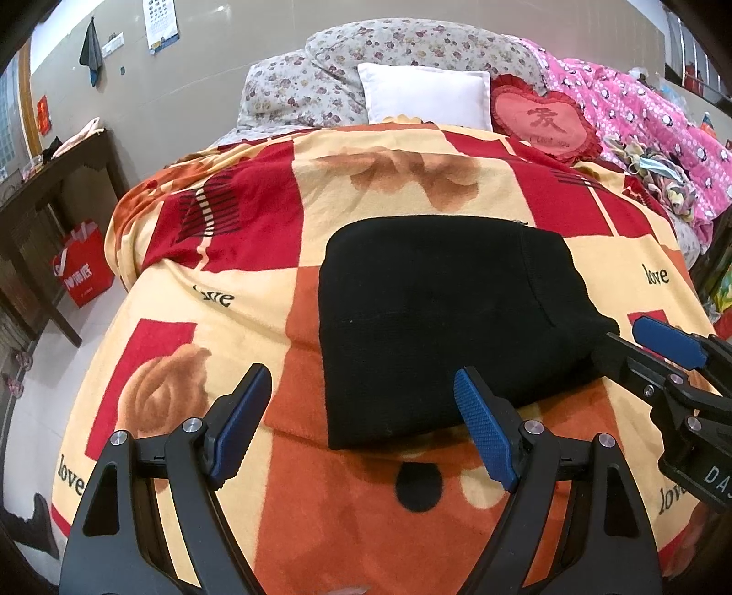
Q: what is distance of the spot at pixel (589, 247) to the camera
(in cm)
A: about 23.8 cm
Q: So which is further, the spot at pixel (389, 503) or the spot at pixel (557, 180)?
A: the spot at pixel (557, 180)
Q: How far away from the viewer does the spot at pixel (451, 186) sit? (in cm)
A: about 28.0 cm
